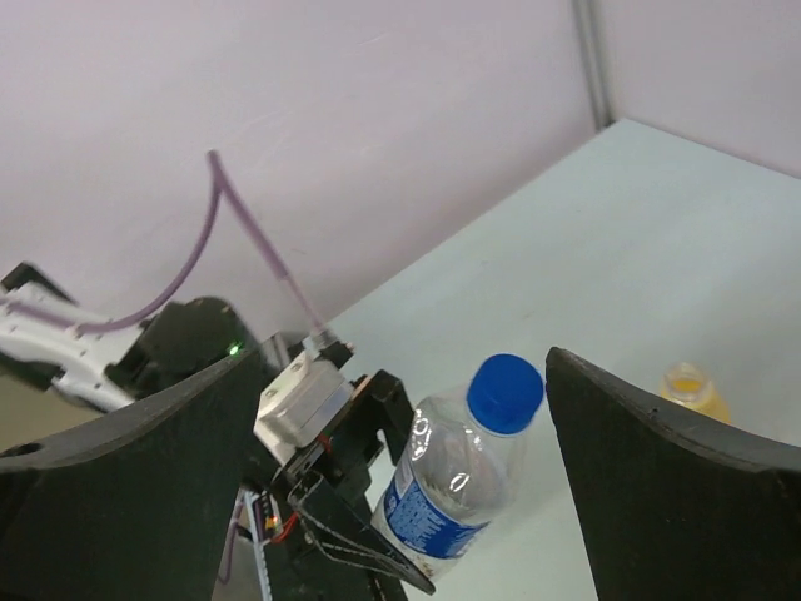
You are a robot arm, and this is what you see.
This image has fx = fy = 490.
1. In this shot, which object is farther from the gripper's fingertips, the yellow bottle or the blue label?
The yellow bottle
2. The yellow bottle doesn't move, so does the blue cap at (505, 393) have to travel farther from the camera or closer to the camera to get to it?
Farther
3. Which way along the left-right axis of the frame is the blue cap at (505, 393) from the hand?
Right
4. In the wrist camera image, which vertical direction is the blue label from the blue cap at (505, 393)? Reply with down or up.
Down
